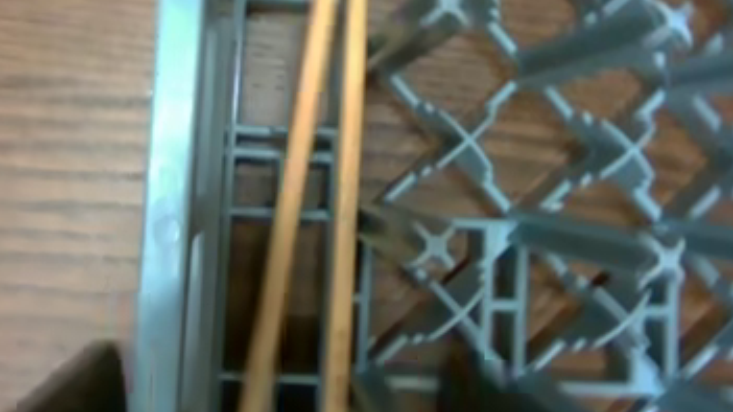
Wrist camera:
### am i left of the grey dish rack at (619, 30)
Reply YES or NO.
YES

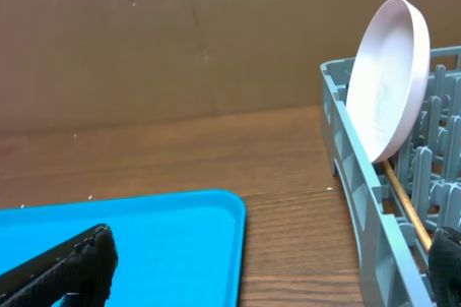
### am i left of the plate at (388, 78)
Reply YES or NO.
YES

